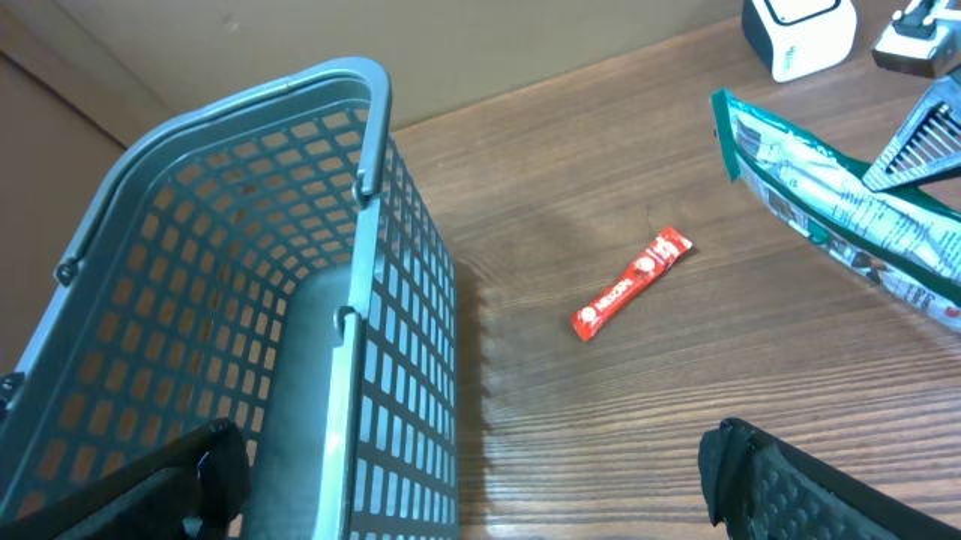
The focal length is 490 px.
forward distance from fingertips along the gripper's axis to the green packet	27.8 cm
TCP lateral offset to the green packet	31.5 cm right
